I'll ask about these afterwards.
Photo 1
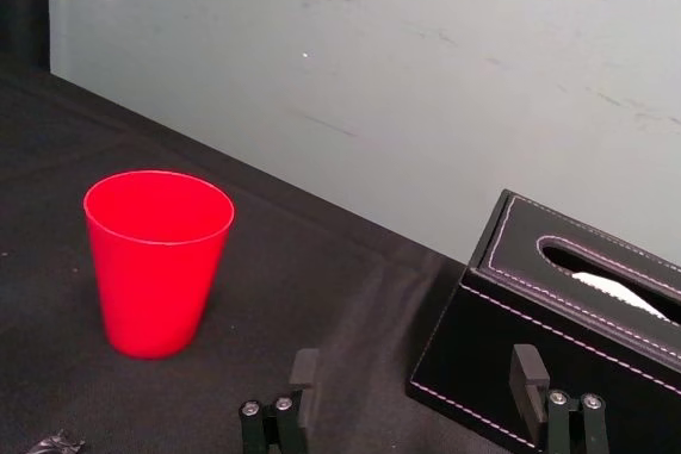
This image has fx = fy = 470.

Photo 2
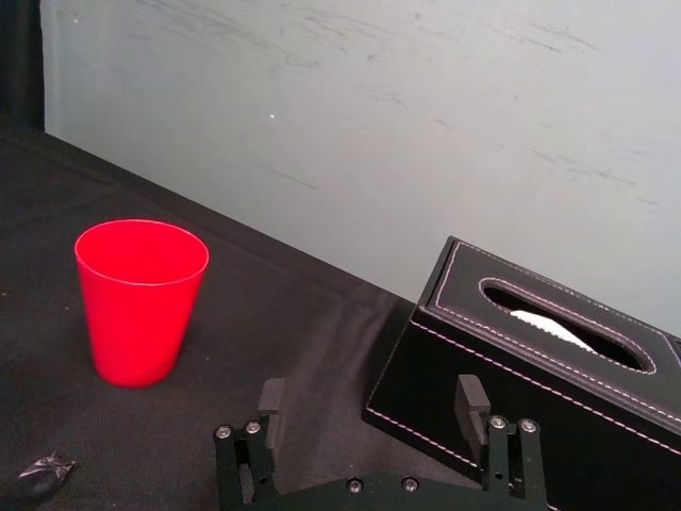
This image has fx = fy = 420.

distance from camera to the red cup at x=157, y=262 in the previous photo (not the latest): 201 millimeters
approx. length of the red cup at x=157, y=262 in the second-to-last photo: 95 millimeters
